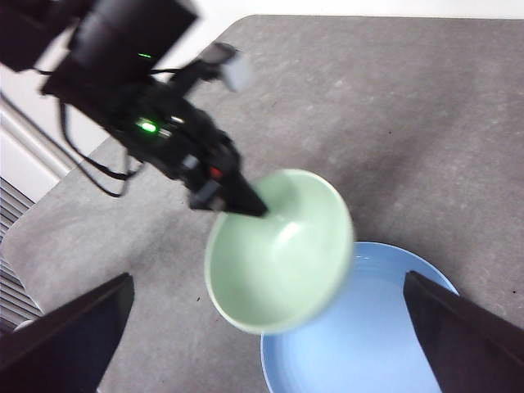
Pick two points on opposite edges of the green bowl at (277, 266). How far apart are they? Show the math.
Real size ≈ 14.1 cm
Edge pixels: (217, 308), (341, 199)
Size in the image = √((341 − 217)² + (308 − 199)²) = 165 px
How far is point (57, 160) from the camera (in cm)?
139.7
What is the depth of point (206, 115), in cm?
30.0
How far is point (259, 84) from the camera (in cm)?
75.4
